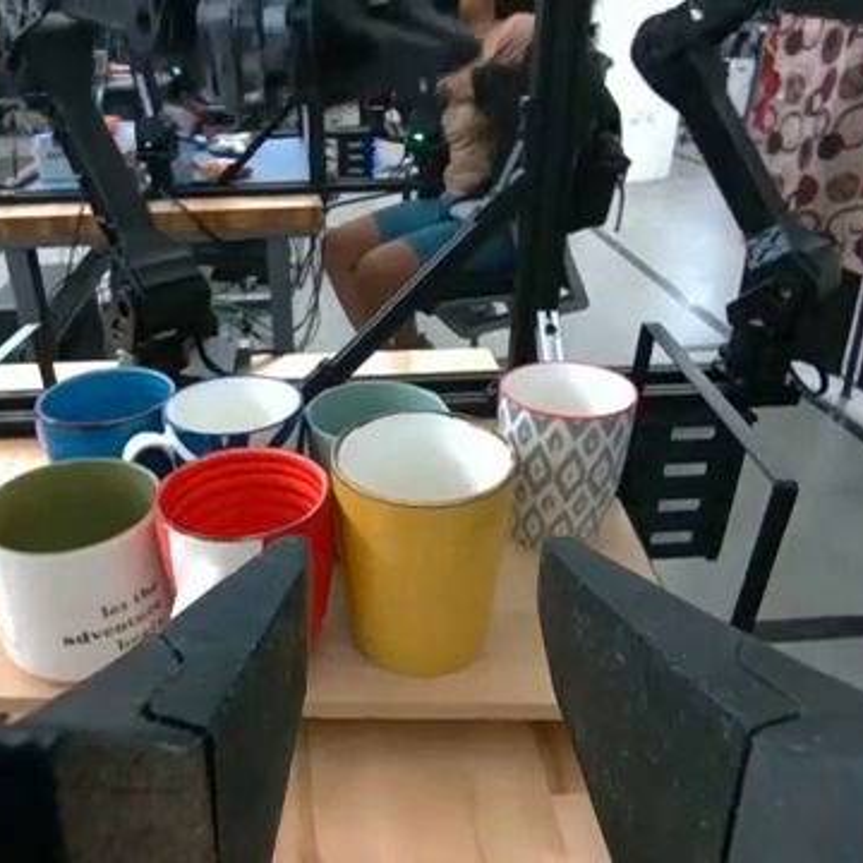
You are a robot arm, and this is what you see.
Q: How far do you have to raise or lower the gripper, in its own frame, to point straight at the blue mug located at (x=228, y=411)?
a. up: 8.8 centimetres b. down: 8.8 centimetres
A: b. down: 8.8 centimetres
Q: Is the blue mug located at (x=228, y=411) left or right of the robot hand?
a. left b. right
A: a. left
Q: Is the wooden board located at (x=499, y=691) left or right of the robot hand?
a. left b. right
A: b. right
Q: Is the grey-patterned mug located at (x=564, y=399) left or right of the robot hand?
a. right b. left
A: a. right
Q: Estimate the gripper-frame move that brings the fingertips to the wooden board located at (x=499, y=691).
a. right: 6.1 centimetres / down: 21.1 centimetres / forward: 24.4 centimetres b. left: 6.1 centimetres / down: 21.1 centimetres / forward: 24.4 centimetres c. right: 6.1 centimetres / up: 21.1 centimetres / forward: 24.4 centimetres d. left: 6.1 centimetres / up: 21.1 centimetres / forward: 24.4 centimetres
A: a. right: 6.1 centimetres / down: 21.1 centimetres / forward: 24.4 centimetres
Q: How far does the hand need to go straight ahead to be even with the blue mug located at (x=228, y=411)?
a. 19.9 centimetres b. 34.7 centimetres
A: b. 34.7 centimetres
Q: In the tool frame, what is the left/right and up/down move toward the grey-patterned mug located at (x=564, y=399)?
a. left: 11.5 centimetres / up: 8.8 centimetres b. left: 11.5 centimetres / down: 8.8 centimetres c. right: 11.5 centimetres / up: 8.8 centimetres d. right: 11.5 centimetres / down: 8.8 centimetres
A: d. right: 11.5 centimetres / down: 8.8 centimetres
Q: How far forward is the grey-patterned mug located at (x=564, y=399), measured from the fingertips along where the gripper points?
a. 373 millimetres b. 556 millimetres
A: a. 373 millimetres
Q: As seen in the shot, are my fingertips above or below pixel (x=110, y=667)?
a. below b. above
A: b. above
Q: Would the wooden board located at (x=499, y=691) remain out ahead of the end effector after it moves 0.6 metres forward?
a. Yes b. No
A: b. No
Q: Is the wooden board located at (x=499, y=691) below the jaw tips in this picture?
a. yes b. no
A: a. yes
